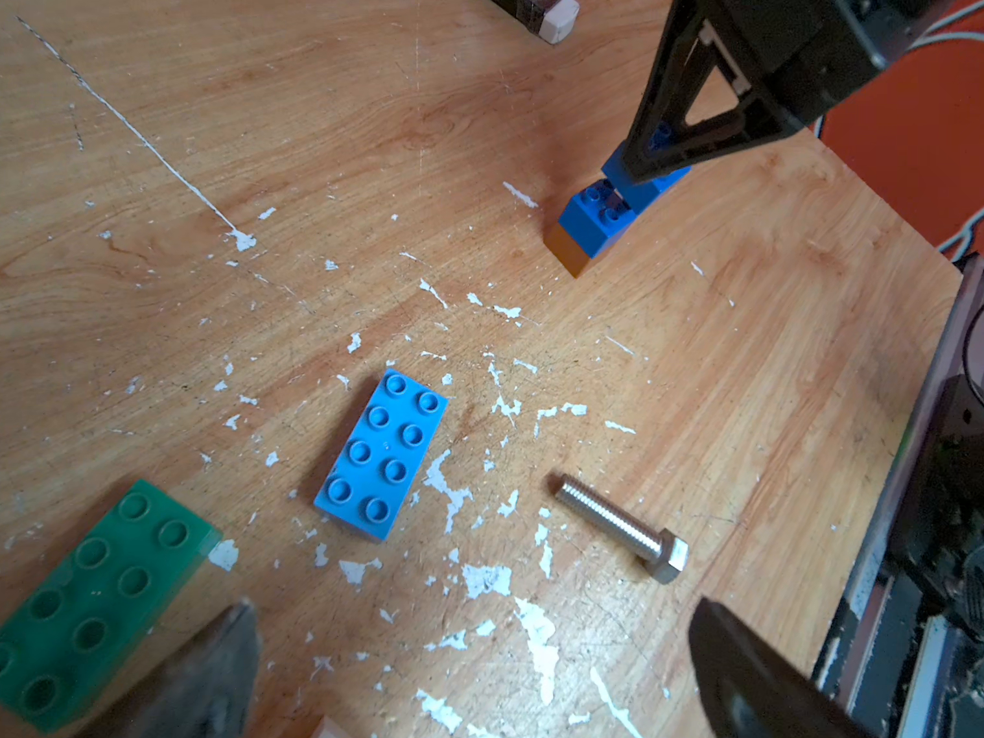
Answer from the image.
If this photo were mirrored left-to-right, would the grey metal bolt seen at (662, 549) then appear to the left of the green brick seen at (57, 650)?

yes

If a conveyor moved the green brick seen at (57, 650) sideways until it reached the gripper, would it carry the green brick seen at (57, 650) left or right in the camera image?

right

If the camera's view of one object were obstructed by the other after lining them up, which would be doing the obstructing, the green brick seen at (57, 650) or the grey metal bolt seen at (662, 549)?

the green brick

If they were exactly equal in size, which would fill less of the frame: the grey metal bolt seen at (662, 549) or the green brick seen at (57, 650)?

the grey metal bolt

